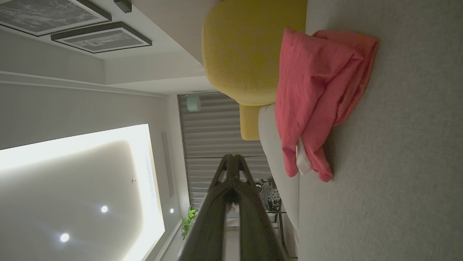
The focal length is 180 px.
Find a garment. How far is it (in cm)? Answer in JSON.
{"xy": [318, 97], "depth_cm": 21.1}
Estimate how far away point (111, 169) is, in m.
2.32
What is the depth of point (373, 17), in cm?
17.7
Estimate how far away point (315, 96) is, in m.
0.21
